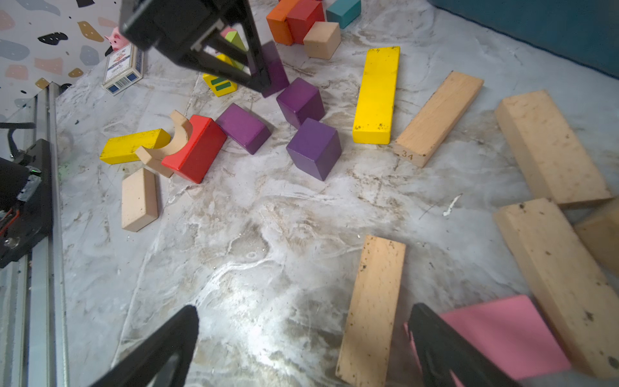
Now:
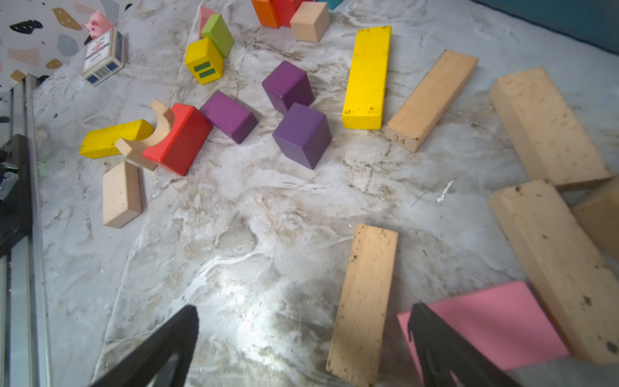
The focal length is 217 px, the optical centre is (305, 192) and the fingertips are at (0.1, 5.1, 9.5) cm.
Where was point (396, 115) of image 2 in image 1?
[404, 131]
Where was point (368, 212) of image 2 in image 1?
[376, 223]
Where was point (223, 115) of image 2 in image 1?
[238, 127]
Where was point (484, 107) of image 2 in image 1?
[489, 126]
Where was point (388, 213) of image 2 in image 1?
[395, 226]
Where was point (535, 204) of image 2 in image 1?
[539, 221]
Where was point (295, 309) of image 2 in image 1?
[305, 315]
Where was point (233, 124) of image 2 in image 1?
[247, 136]
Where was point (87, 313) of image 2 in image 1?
[104, 313]
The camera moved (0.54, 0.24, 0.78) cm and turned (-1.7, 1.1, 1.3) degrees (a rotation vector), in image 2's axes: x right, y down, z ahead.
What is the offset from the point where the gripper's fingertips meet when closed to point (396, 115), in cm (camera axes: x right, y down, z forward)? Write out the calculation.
Match in image 1: (404, 131)
Lens distortion: small
Corrected for the turn = (404, 131) rotated by (1.7, -1.1, -1.3) degrees = (398, 122)
Disparity in y = 122 - 115 = 7 px, too small to triangulate
Depth by eye: about 15.3 cm
Right of the camera: about 6.5 cm
Down from the camera: about -5.1 cm
From the fingertips = (right, down, depth) - fingertips = (6.5, -5.1, 15.3) - (0.1, 5.1, 9.5) = (6.4, -10.2, 5.8) cm
Between the fingers? no
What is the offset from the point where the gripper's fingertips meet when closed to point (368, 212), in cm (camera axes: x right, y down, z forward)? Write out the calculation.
Match in image 1: (376, 223)
Lens distortion: small
Corrected for the turn = (376, 223) rotated by (1.7, -1.1, -1.3) degrees = (372, 215)
Disparity in x = 372 - 368 = 4 px, too small to triangulate
Depth by eye: about 14.9 cm
Right of the camera = (x - centre x) * depth / focal length = (368 - 305) * 14.9 / 217 = 4.3 cm
Down from the camera = (y - centre y) * depth / focal length = (212 - 192) * 14.9 / 217 = 1.4 cm
From the fingertips = (right, down, depth) - fingertips = (4.3, 1.4, 14.9) - (0.1, 5.1, 9.5) = (4.2, -3.7, 5.4) cm
Between the fingers? no
